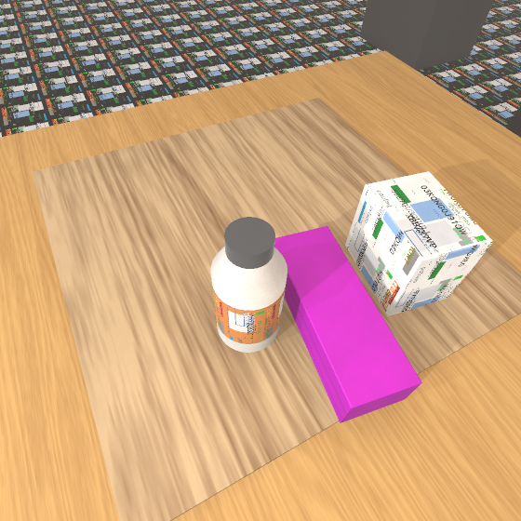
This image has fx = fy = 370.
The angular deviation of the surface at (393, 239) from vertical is 0°.
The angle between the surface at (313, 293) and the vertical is 90°.
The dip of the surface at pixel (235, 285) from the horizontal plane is 60°.
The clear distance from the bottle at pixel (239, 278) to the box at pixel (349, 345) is 1.2 centimetres.
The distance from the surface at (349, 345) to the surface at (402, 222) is 9.7 centimetres.
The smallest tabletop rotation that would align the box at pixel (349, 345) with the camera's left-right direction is 71°.
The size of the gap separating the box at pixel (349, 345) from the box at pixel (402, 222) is 2.4 centimetres.
